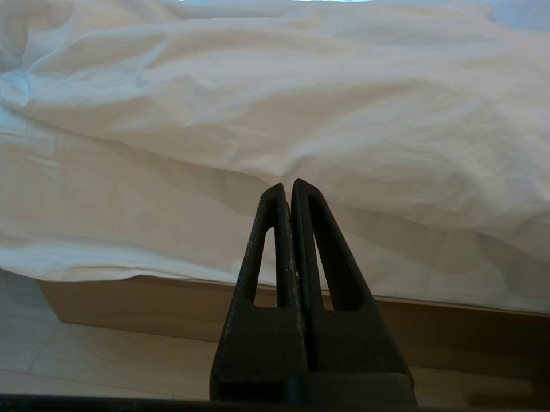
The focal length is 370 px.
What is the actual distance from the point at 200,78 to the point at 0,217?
436 mm

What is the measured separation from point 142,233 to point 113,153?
0.131 meters

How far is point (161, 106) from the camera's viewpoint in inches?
15.64

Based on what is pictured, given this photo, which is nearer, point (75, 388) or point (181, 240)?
point (181, 240)

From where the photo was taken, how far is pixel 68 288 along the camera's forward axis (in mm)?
728

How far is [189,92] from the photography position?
0.394m

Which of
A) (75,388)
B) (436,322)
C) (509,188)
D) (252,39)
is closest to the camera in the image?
(509,188)

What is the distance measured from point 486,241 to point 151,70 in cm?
43.5

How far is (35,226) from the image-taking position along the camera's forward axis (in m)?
0.575

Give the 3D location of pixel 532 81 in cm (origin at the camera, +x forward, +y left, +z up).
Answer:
(38.3, -25.6, 12.4)

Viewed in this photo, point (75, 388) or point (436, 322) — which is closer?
point (436, 322)

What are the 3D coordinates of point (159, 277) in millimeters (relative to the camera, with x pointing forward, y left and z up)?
(554, 176, -108)

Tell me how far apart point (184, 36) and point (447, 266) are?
425 mm

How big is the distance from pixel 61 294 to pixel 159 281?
32.6 centimetres

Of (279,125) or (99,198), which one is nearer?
(279,125)

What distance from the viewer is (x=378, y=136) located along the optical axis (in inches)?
14.68

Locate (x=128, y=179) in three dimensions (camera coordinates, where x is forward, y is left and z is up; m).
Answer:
(0.497, 0.201, 0.036)

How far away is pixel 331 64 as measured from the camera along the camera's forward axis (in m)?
0.396

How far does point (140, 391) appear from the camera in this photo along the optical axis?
0.734 metres

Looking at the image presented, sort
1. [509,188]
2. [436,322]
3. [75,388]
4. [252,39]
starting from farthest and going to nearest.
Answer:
1. [75,388]
2. [436,322]
3. [252,39]
4. [509,188]

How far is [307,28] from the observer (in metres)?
0.448

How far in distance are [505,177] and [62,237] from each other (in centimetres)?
60.4

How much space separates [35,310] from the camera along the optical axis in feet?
2.861
